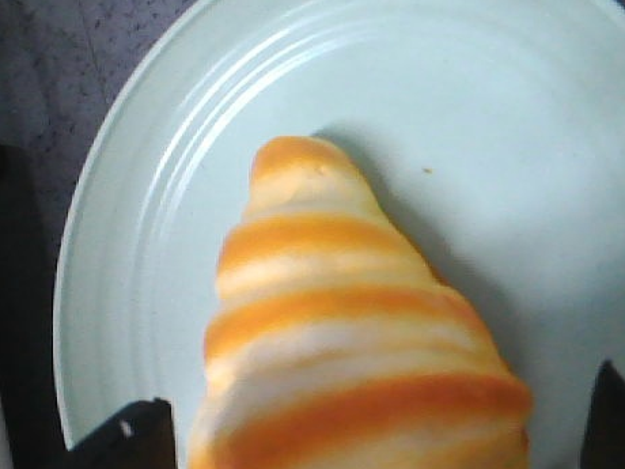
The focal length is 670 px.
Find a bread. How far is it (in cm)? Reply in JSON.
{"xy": [359, 439], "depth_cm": 12.4}
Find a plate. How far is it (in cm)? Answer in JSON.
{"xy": [519, 127], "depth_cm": 17.1}
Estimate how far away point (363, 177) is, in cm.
18.3
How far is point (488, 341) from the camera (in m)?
0.14
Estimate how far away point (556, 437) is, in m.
0.16
